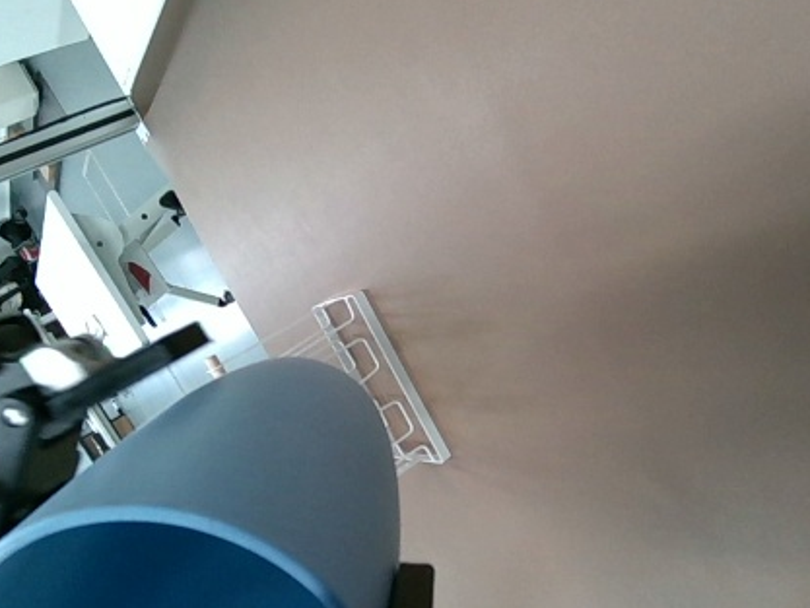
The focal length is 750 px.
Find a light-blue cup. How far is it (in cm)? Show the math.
Pixel: (236, 525)
Opposite edges: (1, 541), (391, 583)
Span in pixels = √((391 - 1)² + (583 - 541)²) = 392 px
Real span ≈ 6.5 cm
Distance = focal length × real span / span in pixels = 750 × 6.5 / 392 = 12.4 cm
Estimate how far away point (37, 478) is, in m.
0.216
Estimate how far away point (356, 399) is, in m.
0.188
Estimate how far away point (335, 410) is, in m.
0.171
